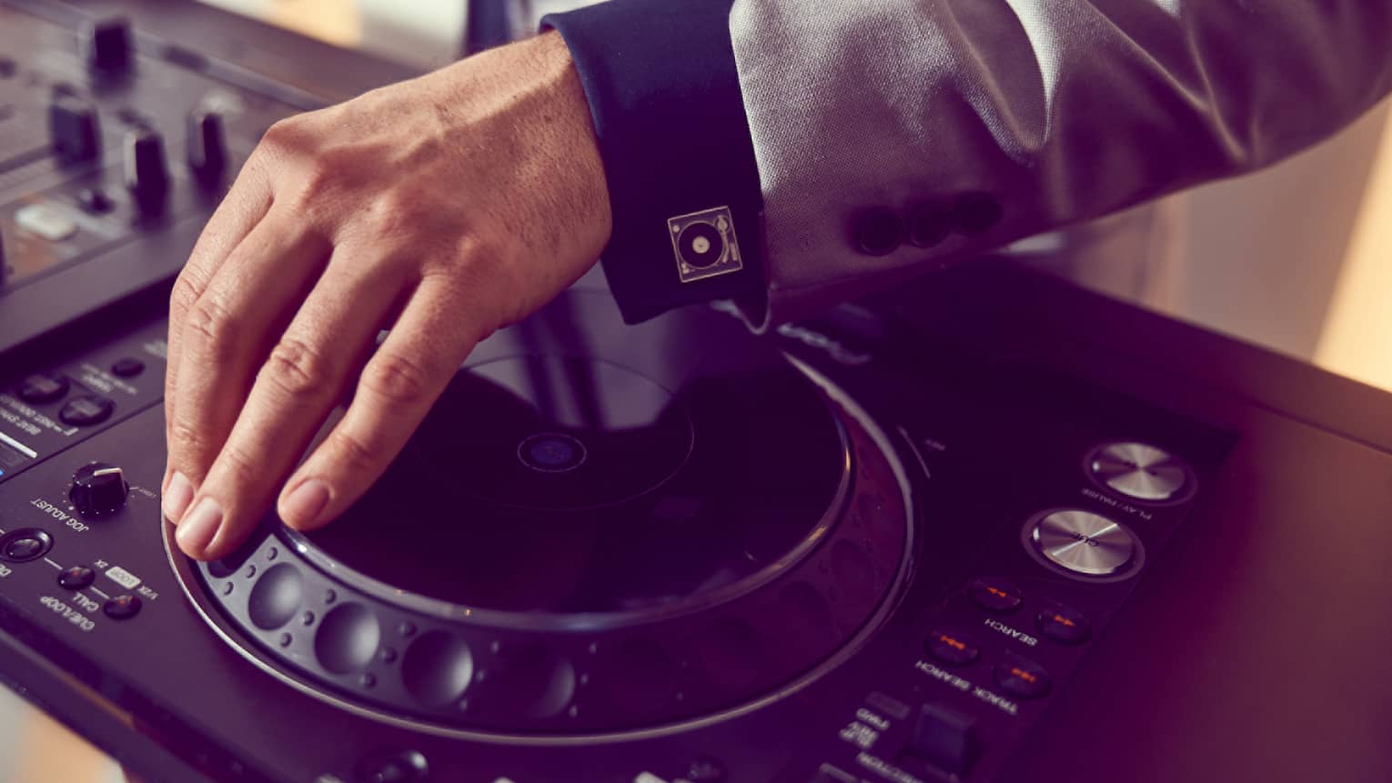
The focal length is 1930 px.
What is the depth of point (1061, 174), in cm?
64.1
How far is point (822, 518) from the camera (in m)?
0.557
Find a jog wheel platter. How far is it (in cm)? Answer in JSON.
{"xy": [589, 543], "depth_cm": 53.8}
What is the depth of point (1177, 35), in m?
0.639
